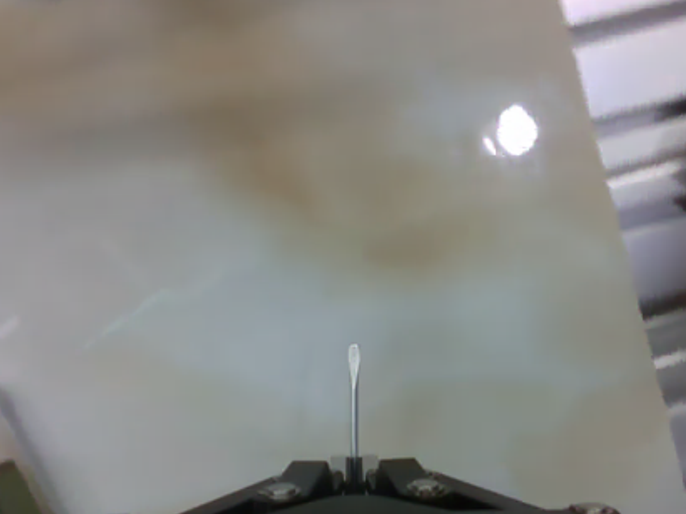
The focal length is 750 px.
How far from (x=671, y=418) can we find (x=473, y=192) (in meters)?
0.13

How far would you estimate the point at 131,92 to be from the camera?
0.30 meters

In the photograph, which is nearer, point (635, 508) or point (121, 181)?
point (121, 181)

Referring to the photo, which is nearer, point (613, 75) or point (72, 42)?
point (72, 42)

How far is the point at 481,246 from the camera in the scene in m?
0.32

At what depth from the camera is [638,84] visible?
0.32 metres

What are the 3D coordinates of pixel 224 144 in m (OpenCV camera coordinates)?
(-0.048, -0.045, 0.305)

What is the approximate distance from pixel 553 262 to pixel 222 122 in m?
0.15

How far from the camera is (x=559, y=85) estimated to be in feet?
1.04

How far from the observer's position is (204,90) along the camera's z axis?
0.30 meters

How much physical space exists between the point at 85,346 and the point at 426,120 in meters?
0.17

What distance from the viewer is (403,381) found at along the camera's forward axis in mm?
316

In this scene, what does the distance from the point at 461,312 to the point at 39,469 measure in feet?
0.60

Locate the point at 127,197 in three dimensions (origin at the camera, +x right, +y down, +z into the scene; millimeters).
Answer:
(-85, -24, 303)

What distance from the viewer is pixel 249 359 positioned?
0.31m

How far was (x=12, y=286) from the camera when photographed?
0.989ft

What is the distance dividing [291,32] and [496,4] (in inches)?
3.38

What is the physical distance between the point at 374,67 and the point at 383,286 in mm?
90

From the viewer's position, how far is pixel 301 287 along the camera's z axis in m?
0.31

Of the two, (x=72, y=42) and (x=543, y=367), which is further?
(x=543, y=367)

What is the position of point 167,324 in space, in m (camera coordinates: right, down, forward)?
(-0.071, 0.027, 0.307)
